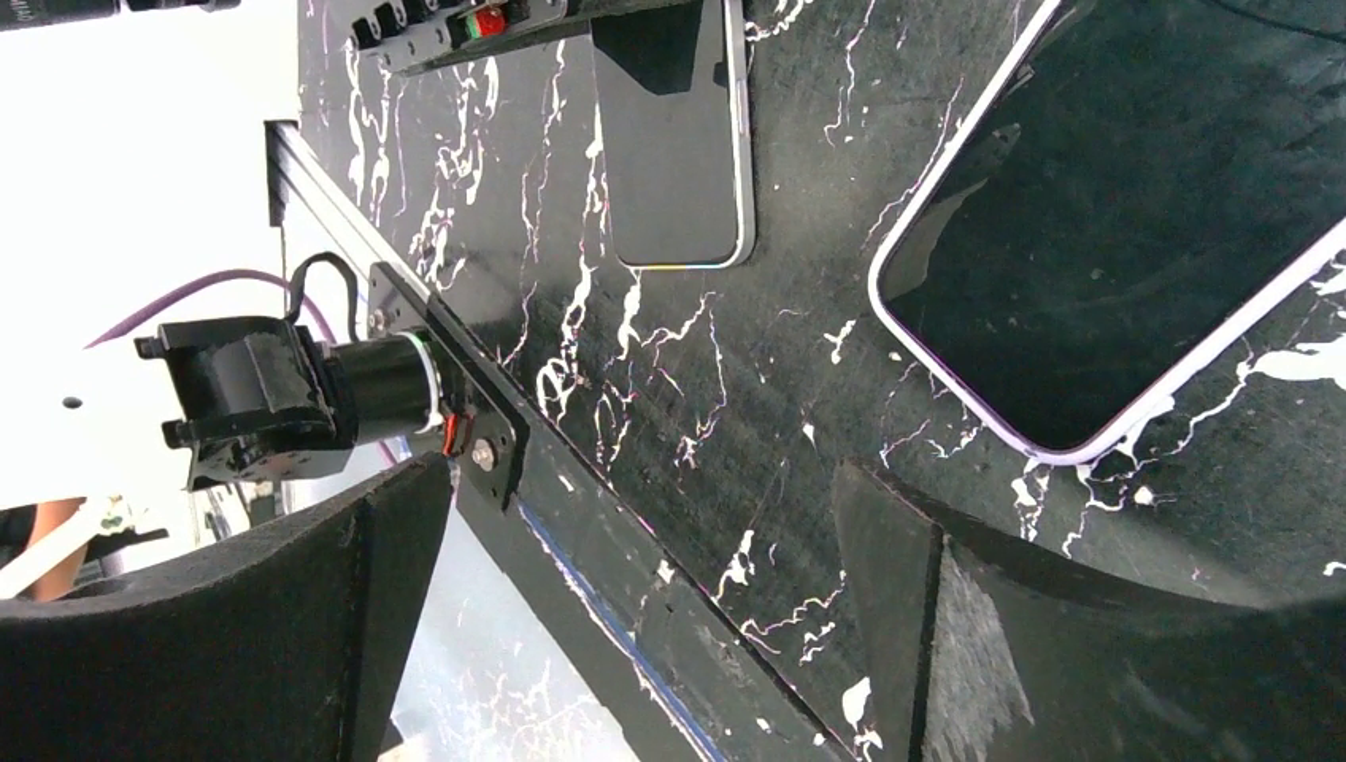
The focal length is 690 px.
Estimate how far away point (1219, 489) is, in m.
0.154
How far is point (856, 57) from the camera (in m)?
0.196
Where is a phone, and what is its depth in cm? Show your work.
Position in the image: (1124, 215)
Opposite edges: (974, 107), (1270, 309)
Size in the image = sqrt((1270 - 974)**2 + (309 - 107)**2) = 358 px
Real size ~ 7.5 cm
Distance from the camera = focal length * real size / size in the image = 690 * 7.5 / 358 = 14.5 cm
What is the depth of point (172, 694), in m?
0.066
